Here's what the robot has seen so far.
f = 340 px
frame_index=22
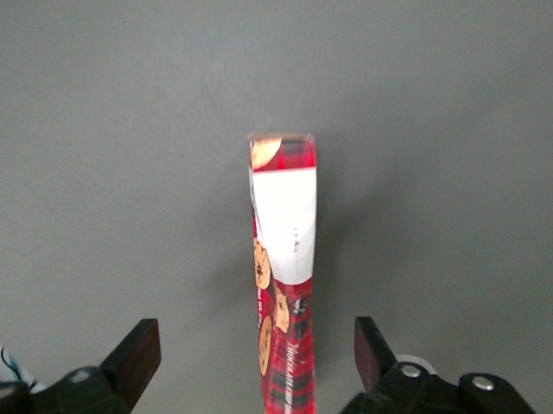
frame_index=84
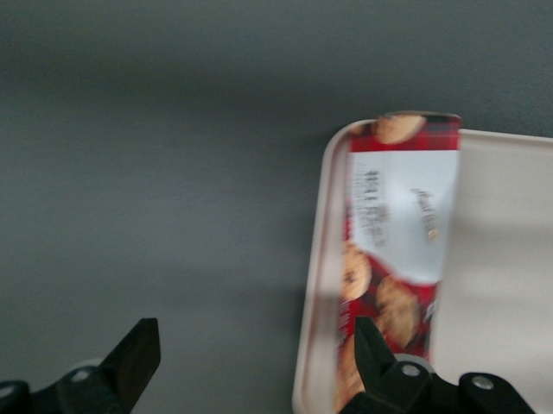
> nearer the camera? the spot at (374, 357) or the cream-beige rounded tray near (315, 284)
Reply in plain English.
From the camera's viewpoint, the closer of the spot at (374, 357) and the cream-beige rounded tray near (315, 284) is the spot at (374, 357).
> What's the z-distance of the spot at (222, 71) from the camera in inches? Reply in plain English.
Seen from the camera, the spot at (222, 71) lies at a depth of 11 in.
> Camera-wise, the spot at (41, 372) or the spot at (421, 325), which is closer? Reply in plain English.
Between the spot at (421, 325) and the spot at (41, 372), the nearer to the camera turns out to be the spot at (421, 325).
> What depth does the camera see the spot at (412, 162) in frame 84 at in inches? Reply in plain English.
The picture puts the spot at (412, 162) in frame 84 at a depth of 8 in.
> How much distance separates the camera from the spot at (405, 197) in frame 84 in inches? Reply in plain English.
The distance from the camera to the spot at (405, 197) in frame 84 is 8 in.
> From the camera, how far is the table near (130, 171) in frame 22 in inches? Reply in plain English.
Measured from the camera, the table near (130, 171) in frame 22 is 12 in away.
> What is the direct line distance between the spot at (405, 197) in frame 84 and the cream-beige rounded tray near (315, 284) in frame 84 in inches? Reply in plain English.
The estimated distance from the cream-beige rounded tray near (315, 284) in frame 84 to the spot at (405, 197) in frame 84 is 5 in.
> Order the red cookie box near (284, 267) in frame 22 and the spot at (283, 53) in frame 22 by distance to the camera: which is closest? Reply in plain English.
In the depth comparison of the red cookie box near (284, 267) in frame 22 and the spot at (283, 53) in frame 22, the closer one is the red cookie box near (284, 267) in frame 22.
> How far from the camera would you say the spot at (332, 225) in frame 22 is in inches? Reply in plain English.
The picture puts the spot at (332, 225) in frame 22 at a depth of 12 in.
